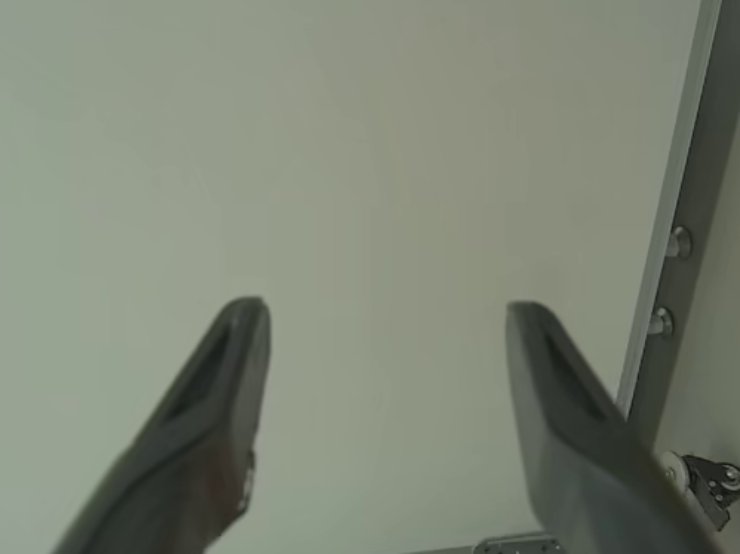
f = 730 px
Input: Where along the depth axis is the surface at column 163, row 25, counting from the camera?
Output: Somewhere near 575 mm.
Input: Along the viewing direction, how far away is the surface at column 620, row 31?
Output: It's roughly 632 mm from the lens.
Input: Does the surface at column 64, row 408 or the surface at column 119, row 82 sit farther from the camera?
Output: The surface at column 64, row 408 is farther.
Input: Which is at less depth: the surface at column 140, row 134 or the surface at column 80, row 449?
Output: The surface at column 140, row 134 is the nearer one.
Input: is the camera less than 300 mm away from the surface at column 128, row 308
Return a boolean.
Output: false
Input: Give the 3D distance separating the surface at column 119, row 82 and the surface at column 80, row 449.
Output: Just about 390 mm.
